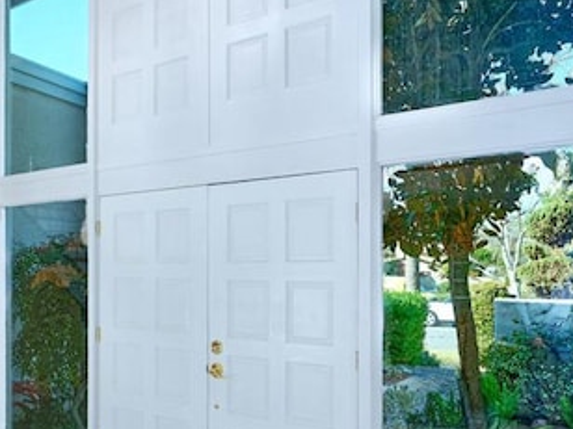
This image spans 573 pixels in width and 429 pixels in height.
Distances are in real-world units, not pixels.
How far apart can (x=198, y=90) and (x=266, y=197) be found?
86 cm

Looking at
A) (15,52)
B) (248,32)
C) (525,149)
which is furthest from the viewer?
(15,52)

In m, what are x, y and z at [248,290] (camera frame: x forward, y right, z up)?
(3.52, -0.25, -0.46)

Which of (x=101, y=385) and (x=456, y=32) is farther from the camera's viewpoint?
(x=101, y=385)

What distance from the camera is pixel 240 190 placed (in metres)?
3.55

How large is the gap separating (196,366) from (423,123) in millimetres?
1983

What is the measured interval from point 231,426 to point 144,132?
2.00 meters

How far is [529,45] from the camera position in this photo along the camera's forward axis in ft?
9.81

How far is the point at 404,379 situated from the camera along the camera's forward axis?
325 cm

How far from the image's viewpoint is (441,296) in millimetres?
3186

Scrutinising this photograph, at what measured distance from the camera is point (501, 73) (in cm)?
305

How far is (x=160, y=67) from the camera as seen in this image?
383 centimetres

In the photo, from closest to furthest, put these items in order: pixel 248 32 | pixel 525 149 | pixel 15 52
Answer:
pixel 525 149 < pixel 248 32 < pixel 15 52

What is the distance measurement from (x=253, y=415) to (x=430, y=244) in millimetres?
1419

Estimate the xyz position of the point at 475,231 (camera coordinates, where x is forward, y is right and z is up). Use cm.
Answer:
(311, 91, -8)

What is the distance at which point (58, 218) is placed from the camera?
438 cm

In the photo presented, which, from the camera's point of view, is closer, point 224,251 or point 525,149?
point 525,149

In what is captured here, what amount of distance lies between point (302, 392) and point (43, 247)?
8.08 feet

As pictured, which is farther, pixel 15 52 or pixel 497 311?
pixel 15 52

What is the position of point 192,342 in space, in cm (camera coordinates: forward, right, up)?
(369, -62, -83)

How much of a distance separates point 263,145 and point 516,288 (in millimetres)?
1508

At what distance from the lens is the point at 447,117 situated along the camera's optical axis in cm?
307

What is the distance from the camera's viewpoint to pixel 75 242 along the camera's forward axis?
4277 mm
